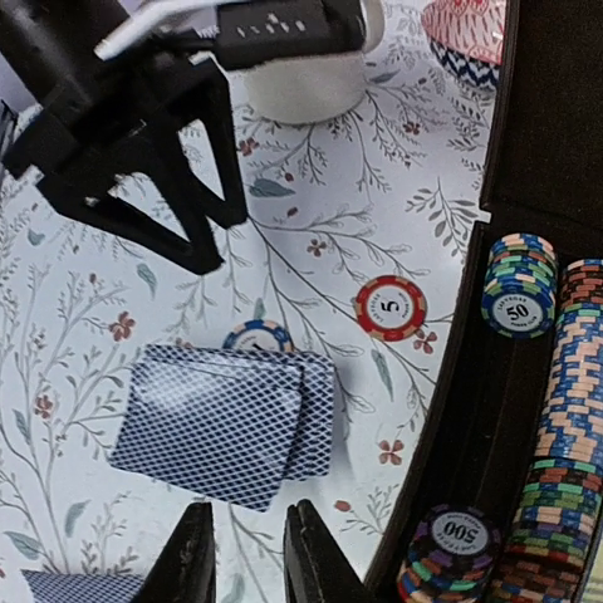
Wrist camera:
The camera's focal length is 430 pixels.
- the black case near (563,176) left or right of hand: right
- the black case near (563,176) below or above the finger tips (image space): above
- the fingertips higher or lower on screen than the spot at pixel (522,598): higher
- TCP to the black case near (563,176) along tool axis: 126 millimeters
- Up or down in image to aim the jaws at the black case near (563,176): up
